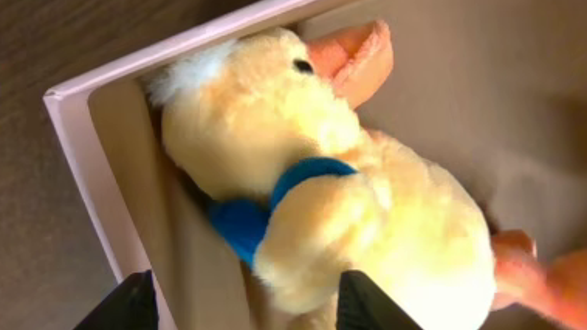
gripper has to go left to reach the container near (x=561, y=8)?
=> no
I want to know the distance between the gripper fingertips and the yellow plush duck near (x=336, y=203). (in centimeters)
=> 3.0 cm
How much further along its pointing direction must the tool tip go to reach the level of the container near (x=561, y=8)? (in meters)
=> 0.102 m
